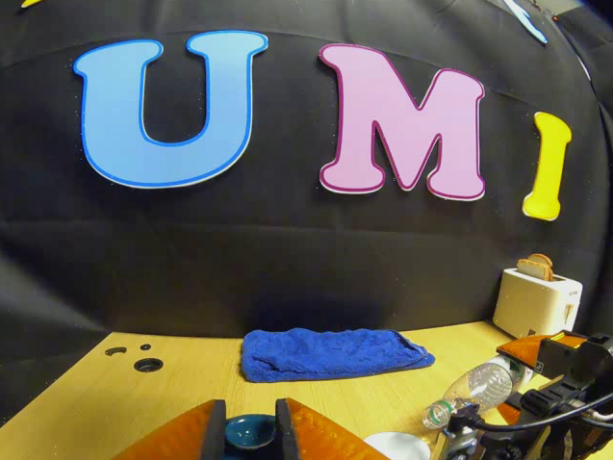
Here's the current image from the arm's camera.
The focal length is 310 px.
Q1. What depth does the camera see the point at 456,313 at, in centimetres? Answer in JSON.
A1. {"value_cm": 62.1}

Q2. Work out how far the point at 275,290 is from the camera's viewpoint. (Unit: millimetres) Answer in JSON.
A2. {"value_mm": 531}

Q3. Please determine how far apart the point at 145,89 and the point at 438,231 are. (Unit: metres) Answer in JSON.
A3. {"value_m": 0.574}

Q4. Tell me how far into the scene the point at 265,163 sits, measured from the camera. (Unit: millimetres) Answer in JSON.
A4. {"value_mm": 458}

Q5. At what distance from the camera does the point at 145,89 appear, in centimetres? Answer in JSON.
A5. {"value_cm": 37.8}

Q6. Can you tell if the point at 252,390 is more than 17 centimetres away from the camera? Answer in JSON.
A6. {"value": true}

